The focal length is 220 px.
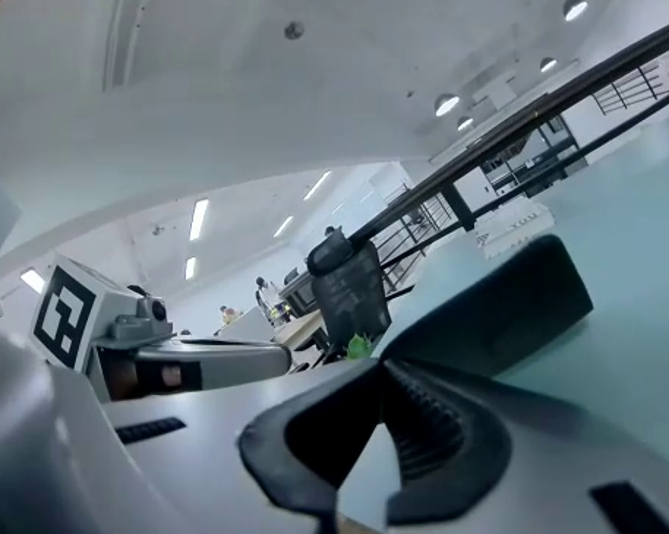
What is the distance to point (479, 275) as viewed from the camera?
1.199 feet

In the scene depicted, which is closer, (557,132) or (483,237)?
(483,237)

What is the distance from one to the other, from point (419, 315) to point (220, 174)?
216.9 cm

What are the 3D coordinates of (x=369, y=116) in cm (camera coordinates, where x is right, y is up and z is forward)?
(60.1, 305.8, 387.0)

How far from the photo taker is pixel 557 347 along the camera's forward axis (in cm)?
13.3

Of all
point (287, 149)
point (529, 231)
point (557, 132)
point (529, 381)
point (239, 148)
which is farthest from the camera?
point (557, 132)

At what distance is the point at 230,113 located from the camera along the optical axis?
2117 millimetres

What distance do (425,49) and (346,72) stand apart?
1633 millimetres

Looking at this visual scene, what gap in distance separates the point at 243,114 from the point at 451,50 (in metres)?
4.15

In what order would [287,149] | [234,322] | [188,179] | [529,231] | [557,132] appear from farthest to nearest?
[557,132] > [287,149] > [188,179] > [234,322] > [529,231]

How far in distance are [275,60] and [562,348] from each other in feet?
11.29

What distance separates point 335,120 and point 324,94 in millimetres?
468

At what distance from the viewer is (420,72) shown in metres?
3.16

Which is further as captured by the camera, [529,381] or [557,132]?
[557,132]

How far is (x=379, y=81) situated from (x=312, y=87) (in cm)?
131.6

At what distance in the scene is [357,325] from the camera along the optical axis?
40.72 inches

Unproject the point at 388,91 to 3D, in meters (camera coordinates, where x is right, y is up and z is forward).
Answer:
(0.894, 3.367, 3.403)

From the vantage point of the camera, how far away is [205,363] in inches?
5.22

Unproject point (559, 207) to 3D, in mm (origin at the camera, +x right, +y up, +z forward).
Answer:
(492, 128, 320)

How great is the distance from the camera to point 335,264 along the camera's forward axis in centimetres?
114.8

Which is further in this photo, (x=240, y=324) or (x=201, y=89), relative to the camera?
(x=201, y=89)

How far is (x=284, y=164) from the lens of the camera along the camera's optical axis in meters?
2.45

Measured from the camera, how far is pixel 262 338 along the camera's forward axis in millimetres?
1440
